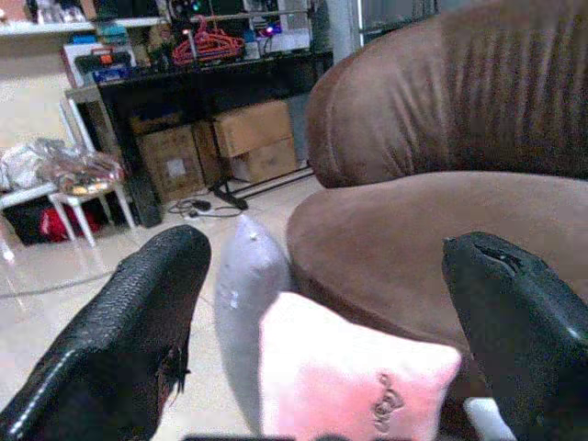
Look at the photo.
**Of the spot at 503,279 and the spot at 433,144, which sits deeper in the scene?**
The spot at 433,144

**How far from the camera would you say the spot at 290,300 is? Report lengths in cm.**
54.5 centimetres

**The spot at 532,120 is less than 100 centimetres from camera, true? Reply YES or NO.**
YES

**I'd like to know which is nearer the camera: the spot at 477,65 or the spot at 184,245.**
The spot at 184,245

